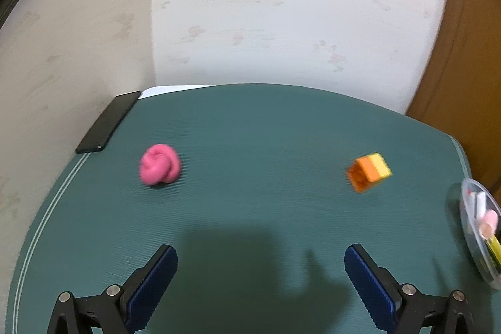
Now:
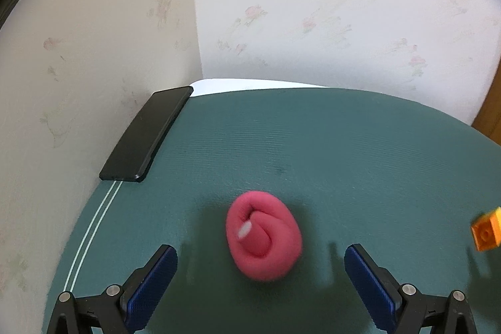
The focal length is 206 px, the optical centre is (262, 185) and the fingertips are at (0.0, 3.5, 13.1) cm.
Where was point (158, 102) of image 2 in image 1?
[117, 102]
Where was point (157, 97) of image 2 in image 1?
[117, 99]
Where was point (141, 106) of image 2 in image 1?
[106, 106]
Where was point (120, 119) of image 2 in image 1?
[91, 114]
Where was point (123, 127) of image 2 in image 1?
[93, 119]
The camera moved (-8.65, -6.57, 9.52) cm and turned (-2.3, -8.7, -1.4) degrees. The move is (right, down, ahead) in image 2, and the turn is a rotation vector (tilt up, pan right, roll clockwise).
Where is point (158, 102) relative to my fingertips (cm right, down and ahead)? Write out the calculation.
Same point in image 1: (117, 102)
Lens distortion: too large to triangulate
Estimated depth ≈ 24.2 cm
Right of the camera ≈ -14.4 cm
Down from the camera ≈ -11.6 cm
From the fingertips = (right, down, depth) − fingertips = (-14.4, -11.6, 24.2) − (0.0, 3.5, 13.1) = (-14.4, -15.1, 11.1) cm
Between the fingers? no
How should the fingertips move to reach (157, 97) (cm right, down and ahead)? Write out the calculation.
Same point in image 1: (117, 99)
Lens distortion: too large to triangulate
Estimated depth ≈ 25.0 cm
Right of the camera ≈ -15.2 cm
Down from the camera ≈ -12.8 cm
From the fingertips = (right, down, depth) − fingertips = (-15.2, -12.8, 25.0) − (0.0, 3.5, 13.1) = (-15.2, -16.3, 11.9) cm
Between the fingers? no
